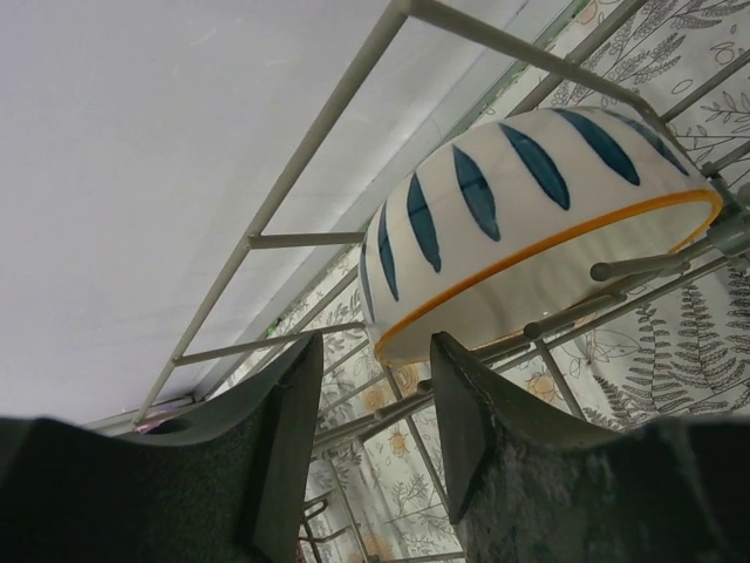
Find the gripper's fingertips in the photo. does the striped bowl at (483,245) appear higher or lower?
higher
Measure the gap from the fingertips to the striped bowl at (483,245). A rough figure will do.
6 centimetres
